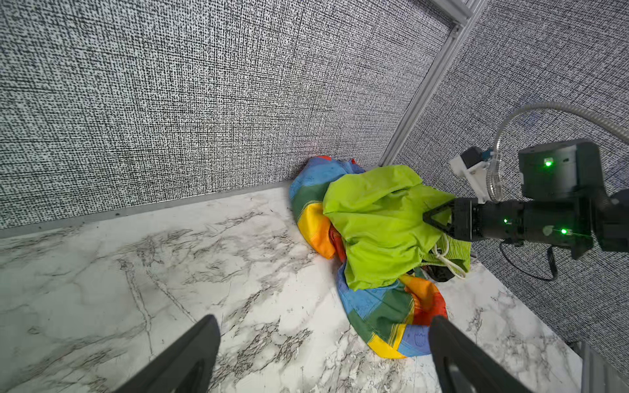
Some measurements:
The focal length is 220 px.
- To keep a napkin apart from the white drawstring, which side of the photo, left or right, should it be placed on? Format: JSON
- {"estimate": "left"}
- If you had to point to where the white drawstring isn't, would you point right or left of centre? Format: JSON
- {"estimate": "left"}
